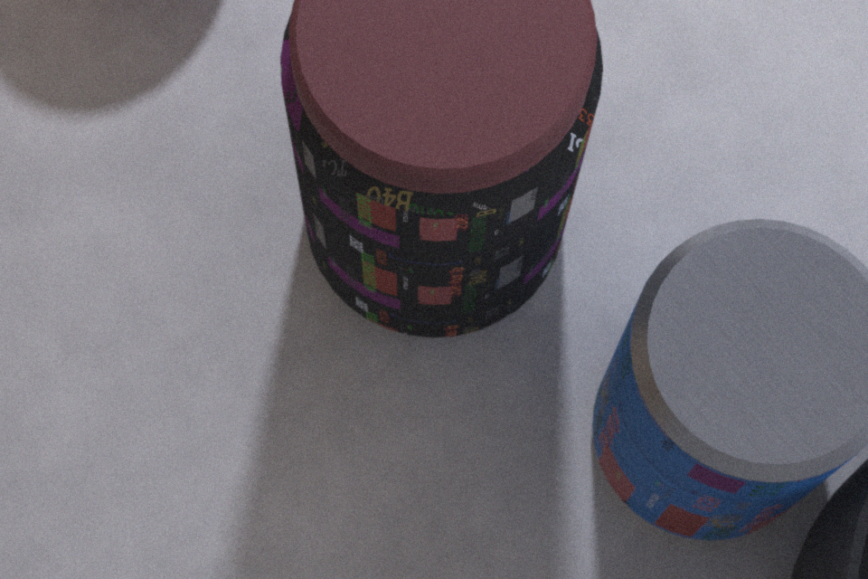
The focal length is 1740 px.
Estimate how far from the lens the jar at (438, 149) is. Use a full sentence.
The photo places the jar at (438, 149) at a depth of 443 mm.
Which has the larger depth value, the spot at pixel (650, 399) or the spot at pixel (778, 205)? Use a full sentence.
Measured from the camera, the farther of the spot at pixel (650, 399) and the spot at pixel (778, 205) is the spot at pixel (778, 205).
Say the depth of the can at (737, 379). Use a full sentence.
The can at (737, 379) has a depth from the camera of 466 mm.
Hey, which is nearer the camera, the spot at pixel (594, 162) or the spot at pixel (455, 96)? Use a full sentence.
The spot at pixel (594, 162) and the spot at pixel (455, 96) differ in depth, and the closer of them is the spot at pixel (455, 96).
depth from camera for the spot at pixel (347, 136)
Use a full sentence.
Along the camera's viewing axis, the spot at pixel (347, 136) is 444 mm out.
